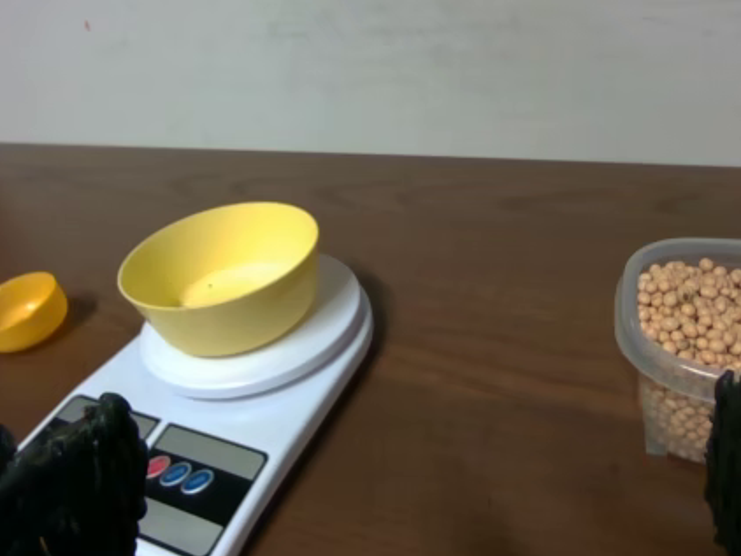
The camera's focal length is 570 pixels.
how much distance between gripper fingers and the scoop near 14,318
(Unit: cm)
44.1 centimetres.

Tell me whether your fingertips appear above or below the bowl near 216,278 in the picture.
Below.

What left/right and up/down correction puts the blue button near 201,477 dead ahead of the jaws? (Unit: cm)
10.4 centimetres left, then 14.6 centimetres down.

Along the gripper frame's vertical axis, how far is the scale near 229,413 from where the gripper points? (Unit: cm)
13.9 centimetres down.

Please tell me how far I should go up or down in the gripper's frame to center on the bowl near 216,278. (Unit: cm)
10.6 centimetres down.

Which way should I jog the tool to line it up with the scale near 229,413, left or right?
Left.

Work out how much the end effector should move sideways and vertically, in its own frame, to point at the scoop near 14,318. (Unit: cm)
29.9 centimetres left, then 15.3 centimetres down.

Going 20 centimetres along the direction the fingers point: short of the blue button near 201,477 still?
No.

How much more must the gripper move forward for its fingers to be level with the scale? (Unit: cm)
17.0 centimetres.

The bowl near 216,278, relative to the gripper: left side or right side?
Left.

